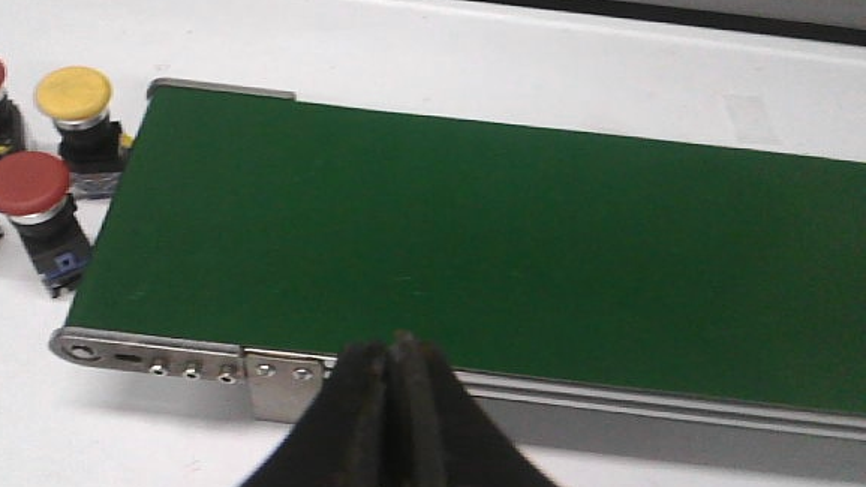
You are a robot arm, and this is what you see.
- Please work out how wide the yellow button @ [72, 92] is. Tell me briefly.
- Maybe 37 millimetres.
- distance from camera to the yellow button @ [72, 92]? Tell me briefly.
- Roughly 379 millimetres.
